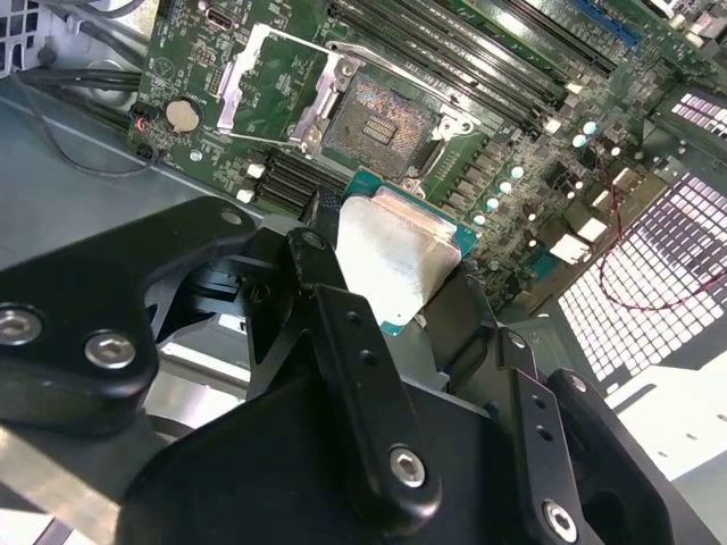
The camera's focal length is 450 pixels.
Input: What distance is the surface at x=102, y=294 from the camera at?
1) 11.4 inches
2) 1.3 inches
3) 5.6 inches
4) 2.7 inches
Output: 4)
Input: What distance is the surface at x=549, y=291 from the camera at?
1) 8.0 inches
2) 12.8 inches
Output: 2)
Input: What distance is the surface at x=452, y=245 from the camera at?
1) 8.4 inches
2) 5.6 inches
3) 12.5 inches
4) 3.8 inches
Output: 2)
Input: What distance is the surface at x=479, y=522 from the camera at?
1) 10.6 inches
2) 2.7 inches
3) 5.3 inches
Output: 2)
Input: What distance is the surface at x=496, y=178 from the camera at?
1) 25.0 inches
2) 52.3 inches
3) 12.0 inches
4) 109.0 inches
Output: 3)
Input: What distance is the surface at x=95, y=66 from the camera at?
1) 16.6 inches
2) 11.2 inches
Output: 2)
